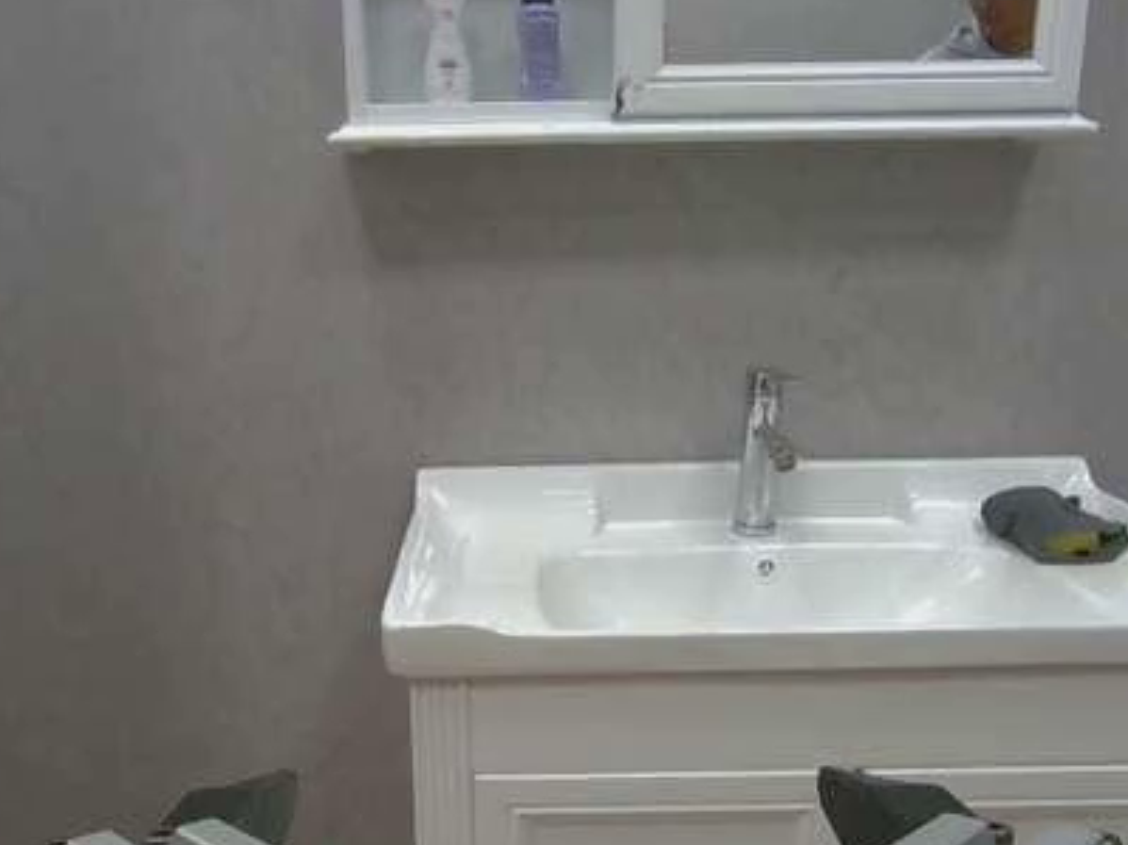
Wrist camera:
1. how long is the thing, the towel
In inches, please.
around 6.0 inches
